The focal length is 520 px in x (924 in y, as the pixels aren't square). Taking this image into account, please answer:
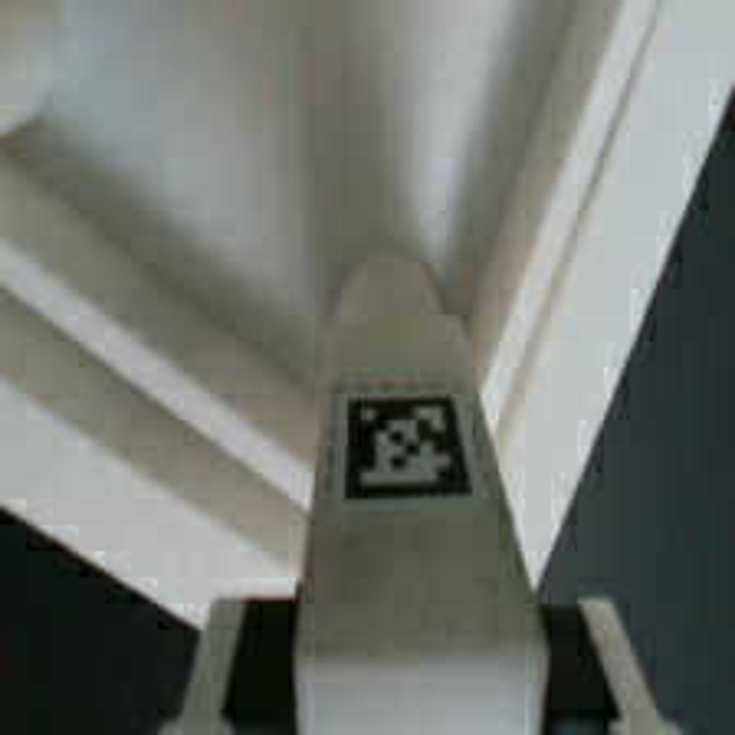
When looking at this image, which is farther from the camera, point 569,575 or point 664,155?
point 569,575

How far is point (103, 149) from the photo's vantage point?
0.14 m

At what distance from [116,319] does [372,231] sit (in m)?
0.07

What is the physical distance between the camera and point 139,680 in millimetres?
182

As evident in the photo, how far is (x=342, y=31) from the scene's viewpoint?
5.38 inches

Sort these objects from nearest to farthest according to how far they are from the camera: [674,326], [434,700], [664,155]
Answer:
[434,700]
[664,155]
[674,326]

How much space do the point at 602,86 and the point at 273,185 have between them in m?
0.08

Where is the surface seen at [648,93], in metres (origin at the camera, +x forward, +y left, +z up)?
(0.116, -0.061, 0.034)

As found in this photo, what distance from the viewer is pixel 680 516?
0.571 feet

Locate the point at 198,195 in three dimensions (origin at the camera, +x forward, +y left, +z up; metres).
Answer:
(0.144, 0.048, 0.026)

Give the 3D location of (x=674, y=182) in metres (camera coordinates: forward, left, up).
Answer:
(0.120, -0.069, 0.023)

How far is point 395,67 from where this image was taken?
0.456ft

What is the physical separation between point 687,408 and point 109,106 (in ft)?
0.58

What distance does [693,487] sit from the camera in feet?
0.56

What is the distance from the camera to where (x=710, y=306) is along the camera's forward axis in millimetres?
158

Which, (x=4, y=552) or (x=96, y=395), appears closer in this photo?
(x=96, y=395)

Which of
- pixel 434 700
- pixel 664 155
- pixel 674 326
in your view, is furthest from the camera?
pixel 674 326

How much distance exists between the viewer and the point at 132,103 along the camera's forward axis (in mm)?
138

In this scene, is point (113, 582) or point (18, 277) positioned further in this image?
point (113, 582)

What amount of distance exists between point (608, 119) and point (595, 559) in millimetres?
93

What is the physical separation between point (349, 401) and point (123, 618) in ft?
0.40

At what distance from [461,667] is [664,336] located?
0.418ft

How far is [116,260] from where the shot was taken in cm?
14.2
